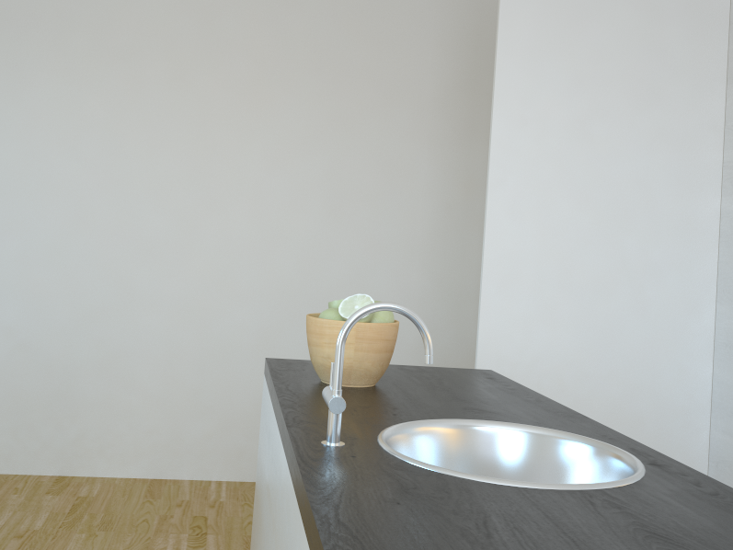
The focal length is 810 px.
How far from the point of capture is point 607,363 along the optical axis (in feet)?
10.5

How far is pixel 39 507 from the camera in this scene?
12.1 ft

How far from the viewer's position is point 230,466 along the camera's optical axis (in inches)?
170

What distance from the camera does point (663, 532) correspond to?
95 cm

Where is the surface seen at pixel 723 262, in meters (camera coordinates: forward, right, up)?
(3.22, 1.40, 0.05)

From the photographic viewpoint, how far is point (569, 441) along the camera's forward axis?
142cm

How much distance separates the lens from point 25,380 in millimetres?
4133

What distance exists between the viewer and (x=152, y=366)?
4.23m

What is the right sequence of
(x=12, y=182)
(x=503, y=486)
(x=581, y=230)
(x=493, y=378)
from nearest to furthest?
1. (x=503, y=486)
2. (x=493, y=378)
3. (x=581, y=230)
4. (x=12, y=182)

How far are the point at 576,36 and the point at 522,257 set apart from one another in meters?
0.89

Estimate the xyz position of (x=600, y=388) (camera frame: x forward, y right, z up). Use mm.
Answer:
(3192, 897, -433)

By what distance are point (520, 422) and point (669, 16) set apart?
2310mm

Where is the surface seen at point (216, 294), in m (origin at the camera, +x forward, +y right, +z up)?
(4.28, -0.79, -0.10)

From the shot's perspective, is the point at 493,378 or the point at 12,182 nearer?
the point at 493,378

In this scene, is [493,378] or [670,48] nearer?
[493,378]

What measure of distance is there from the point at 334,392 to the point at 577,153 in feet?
7.21

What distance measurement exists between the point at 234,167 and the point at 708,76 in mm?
2325

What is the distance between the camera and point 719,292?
324 centimetres

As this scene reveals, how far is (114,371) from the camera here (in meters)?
4.20

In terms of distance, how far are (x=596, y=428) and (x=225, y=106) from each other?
10.5 ft

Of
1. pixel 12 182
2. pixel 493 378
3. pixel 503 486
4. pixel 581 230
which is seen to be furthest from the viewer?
pixel 12 182

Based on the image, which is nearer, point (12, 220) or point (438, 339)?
point (12, 220)

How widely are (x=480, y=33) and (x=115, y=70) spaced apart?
6.52 ft
